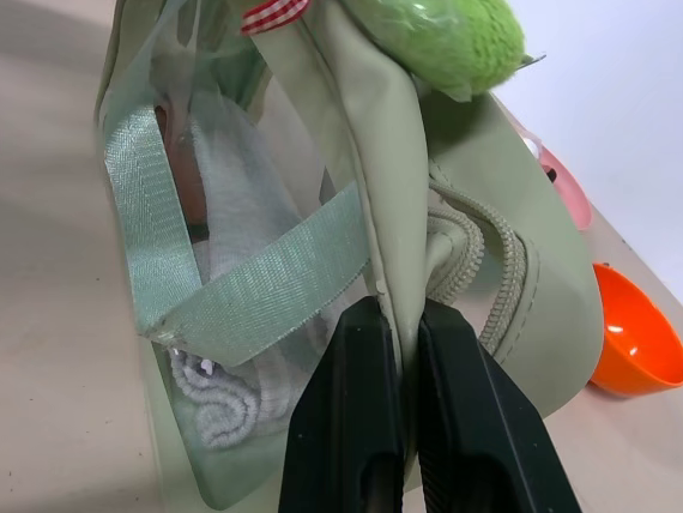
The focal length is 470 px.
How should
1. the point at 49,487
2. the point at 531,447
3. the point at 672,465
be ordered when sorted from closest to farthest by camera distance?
the point at 531,447 < the point at 49,487 < the point at 672,465

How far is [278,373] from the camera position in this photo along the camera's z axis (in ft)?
0.541

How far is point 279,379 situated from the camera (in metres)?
0.164

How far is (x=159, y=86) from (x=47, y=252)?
0.090m

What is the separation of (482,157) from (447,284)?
0.043m

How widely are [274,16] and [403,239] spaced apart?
7.1cm

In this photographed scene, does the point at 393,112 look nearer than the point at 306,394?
No

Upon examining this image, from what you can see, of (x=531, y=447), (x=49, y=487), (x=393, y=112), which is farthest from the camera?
(x=49, y=487)

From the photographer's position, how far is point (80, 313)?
199 mm

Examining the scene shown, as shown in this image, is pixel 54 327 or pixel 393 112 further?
pixel 54 327

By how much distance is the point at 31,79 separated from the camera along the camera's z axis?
27.1 cm

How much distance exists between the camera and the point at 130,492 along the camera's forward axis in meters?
0.166

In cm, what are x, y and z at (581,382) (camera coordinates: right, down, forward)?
(5.7, 3.0, 11.0)

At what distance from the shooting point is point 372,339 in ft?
0.237

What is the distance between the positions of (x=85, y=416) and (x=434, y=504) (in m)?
0.153

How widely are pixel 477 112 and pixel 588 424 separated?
28.6cm

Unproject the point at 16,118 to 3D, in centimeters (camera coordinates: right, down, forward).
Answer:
(-17.0, -7.2, 24.9)

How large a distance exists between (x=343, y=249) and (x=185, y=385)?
0.365 ft

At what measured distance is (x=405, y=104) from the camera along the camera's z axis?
0.105 m

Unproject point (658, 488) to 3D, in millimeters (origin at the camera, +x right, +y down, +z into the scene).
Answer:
(215, 157, 312)

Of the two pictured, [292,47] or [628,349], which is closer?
[292,47]

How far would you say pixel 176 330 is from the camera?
0.405ft

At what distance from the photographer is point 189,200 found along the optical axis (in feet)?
0.616
